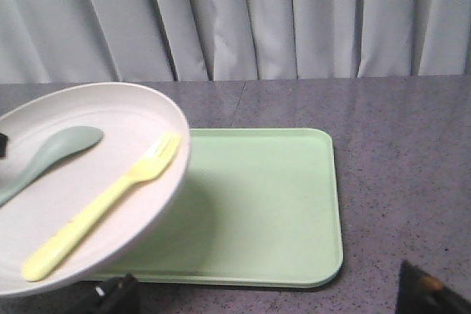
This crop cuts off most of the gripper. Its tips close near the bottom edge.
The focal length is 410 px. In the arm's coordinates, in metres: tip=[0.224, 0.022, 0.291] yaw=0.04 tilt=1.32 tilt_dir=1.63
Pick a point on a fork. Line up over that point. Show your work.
Fork: at (43, 260)
Where the gripper would land: below the image
Gap right in the image ~ -0.166 m
Gap up in the image ~ 0.138 m
Image right, in the arm's axes = (cos(yaw), sin(yaw)) = (cos(0.04), sin(0.04)) = (0.999, 0.040)
Image up, in the arm's axes = (-sin(yaw), cos(yaw)) = (-0.040, 0.999)
Move = gap right * image right + gap up * image up = -0.166 * (0.999, 0.040) + 0.138 * (-0.040, 0.999) = (-0.171, 0.131) m
Goal = tip + move = (0.224, 0.022) + (-0.171, 0.131) = (0.053, 0.153) m
Length of the move = sqrt((-0.171)**2 + 0.131**2) = 0.215 m
Lined up to begin with (within 0.02 m)? 0.215 >= 0.02, so no
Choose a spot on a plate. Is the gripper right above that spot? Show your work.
Plate: at (132, 113)
Where the gripper would land: below the image
Gap right in the image ~ -0.130 m
Gap up in the image ~ 0.296 m
Image right, in the arm's axes = (cos(yaw), sin(yaw)) = (cos(0.04), sin(0.04)) = (0.999, 0.040)
Image up, in the arm's axes = (-sin(yaw), cos(yaw)) = (-0.040, 0.999)
Move = gap right * image right + gap up * image up = -0.130 * (0.999, 0.040) + 0.296 * (-0.040, 0.999) = (-0.142, 0.291) m
Goal = tip + move = (0.224, 0.022) + (-0.142, 0.291) = (0.082, 0.313) m
Length of the move = sqrt((-0.142)**2 + 0.291**2) = 0.324 m
Lined up (within 0.02 m)? 0.324 >= 0.02, so no
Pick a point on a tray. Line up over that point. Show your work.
Tray: at (251, 219)
Where the gripper would land: below the image
Gap right in the image ~ -0.025 m
Gap up in the image ~ 0.249 m
Image right, in the arm's axes = (cos(yaw), sin(yaw)) = (cos(0.04), sin(0.04)) = (0.999, 0.040)
Image up, in the arm's axes = (-sin(yaw), cos(yaw)) = (-0.040, 0.999)
Move = gap right * image right + gap up * image up = -0.025 * (0.999, 0.040) + 0.249 * (-0.040, 0.999) = (-0.035, 0.248) m
Goal = tip + move = (0.224, 0.022) + (-0.035, 0.248) = (0.189, 0.270) m
Length of the move = sqrt((-0.035)**2 + 0.248**2) = 0.250 m
Lined up to begin with (within 0.02 m)? 0.250 >= 0.02, so no
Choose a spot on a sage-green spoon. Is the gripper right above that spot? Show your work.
Sage-green spoon: at (73, 139)
Where the gripper would land: below the image
Gap right in the image ~ -0.181 m
Gap up in the image ~ 0.266 m
Image right, in the arm's axes = (cos(yaw), sin(yaw)) = (cos(0.04), sin(0.04)) = (0.999, 0.040)
Image up, in the arm's axes = (-sin(yaw), cos(yaw)) = (-0.040, 0.999)
Move = gap right * image right + gap up * image up = -0.181 * (0.999, 0.040) + 0.266 * (-0.040, 0.999) = (-0.191, 0.258) m
Goal = tip + move = (0.224, 0.022) + (-0.191, 0.258) = (0.033, 0.280) m
Length of the move = sqrt((-0.191)**2 + 0.258**2) = 0.321 m
Lined up (within 0.02 m)? 0.321 >= 0.02, so no
